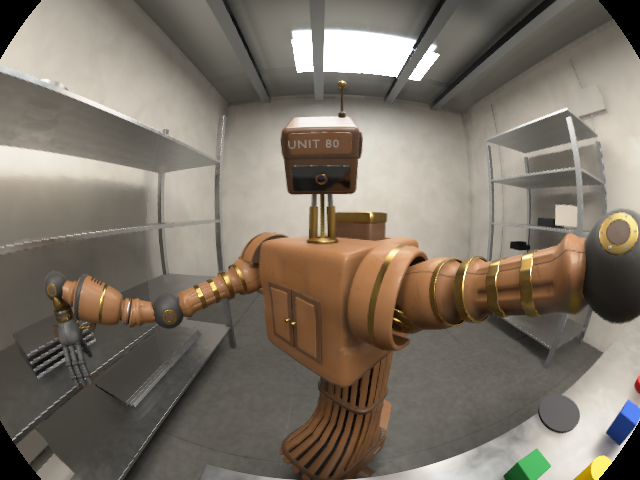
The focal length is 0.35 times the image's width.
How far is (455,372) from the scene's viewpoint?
1348mm

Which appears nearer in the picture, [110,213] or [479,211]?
[110,213]

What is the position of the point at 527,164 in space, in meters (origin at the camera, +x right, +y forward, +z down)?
(2.758, 1.898, -1.003)

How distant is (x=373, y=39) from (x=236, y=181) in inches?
118.27

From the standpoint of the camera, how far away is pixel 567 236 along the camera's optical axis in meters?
0.112

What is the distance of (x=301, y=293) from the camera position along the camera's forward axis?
471mm

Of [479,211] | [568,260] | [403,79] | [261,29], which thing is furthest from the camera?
[479,211]

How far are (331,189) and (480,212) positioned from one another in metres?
4.022

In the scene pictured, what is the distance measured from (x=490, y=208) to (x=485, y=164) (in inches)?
64.92

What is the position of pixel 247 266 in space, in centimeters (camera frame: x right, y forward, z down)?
(-21.4, 62.6, 7.8)

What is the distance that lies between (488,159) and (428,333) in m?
2.092

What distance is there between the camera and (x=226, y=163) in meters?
3.466

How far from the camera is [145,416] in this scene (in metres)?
0.641

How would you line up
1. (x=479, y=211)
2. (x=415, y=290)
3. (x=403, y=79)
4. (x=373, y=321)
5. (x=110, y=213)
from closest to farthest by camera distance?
(x=415, y=290), (x=373, y=321), (x=110, y=213), (x=403, y=79), (x=479, y=211)

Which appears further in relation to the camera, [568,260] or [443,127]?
[443,127]

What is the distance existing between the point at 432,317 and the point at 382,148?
367.9 centimetres

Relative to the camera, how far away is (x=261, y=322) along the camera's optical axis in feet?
7.985

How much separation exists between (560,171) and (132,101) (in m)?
3.747

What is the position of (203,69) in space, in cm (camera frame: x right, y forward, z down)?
(-164.5, 216.5, -240.8)

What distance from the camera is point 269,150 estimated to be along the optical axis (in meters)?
3.443

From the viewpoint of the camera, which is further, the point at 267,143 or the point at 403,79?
the point at 267,143

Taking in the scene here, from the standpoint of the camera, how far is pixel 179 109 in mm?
1992

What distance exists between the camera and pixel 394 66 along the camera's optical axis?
2221 millimetres
